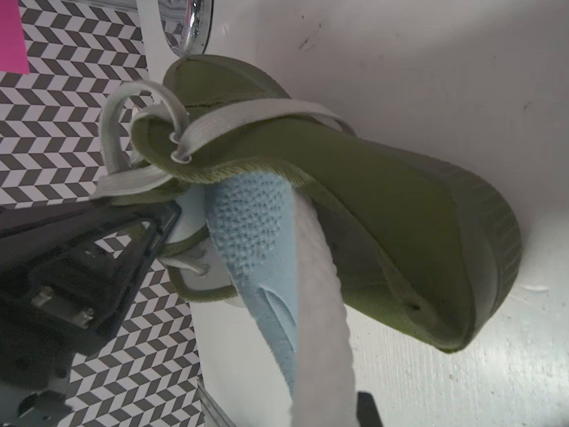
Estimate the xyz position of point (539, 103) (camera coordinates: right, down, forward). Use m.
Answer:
(0.095, -0.038, 0.117)

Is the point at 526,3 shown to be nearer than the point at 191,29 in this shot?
Yes

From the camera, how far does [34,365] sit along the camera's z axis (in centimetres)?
16.3

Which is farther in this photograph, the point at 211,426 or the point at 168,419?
the point at 168,419

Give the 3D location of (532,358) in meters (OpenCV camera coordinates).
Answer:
(0.105, 0.057, 0.133)

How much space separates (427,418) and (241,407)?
33.8 cm

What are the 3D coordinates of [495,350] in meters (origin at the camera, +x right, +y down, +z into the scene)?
(0.098, 0.059, 0.146)

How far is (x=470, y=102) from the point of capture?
0.451ft

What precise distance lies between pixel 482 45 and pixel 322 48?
10.1 centimetres

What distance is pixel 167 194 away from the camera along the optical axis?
0.17m

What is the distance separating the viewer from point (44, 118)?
613 mm

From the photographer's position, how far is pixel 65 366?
17.7 centimetres

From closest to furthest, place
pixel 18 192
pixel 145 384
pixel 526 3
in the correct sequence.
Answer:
pixel 526 3
pixel 18 192
pixel 145 384

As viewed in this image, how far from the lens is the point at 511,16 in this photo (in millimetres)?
120

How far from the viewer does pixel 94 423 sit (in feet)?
2.08

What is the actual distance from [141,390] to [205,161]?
684 millimetres

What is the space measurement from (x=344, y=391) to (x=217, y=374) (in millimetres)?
519

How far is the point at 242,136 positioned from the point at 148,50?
1.888 feet

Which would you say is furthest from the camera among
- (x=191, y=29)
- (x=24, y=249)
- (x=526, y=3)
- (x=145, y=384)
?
(x=145, y=384)

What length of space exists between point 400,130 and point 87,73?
2.166 ft

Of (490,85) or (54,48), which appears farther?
(54,48)

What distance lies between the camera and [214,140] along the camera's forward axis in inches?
5.46

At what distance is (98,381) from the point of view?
63.2cm
